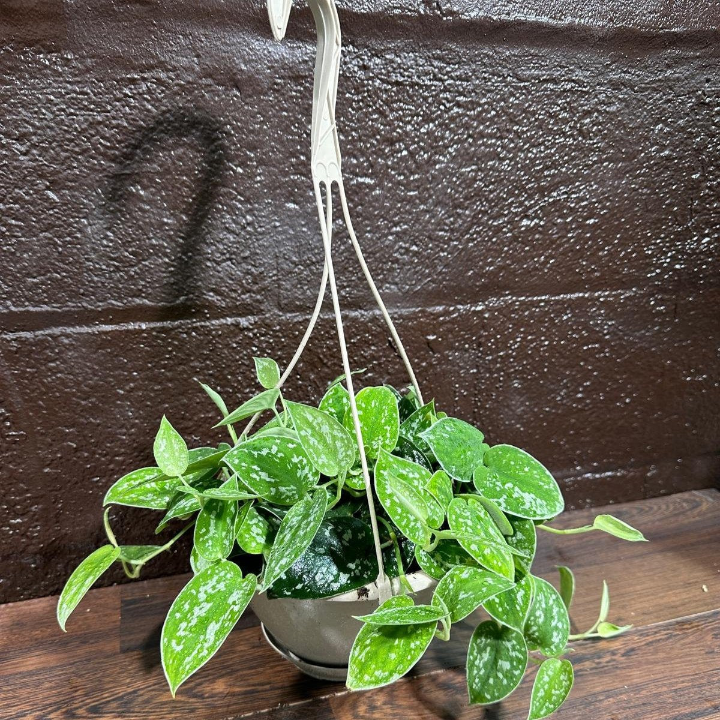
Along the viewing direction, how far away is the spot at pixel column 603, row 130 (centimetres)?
92.9 cm
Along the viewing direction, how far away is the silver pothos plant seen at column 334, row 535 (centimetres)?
64.1 cm
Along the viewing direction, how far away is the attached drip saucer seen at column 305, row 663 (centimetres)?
72.8 cm
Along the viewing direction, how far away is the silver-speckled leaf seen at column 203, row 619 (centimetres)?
60.3 cm
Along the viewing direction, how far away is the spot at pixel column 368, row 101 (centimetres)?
85.3 cm
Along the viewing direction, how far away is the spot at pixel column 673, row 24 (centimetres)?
92.4 cm
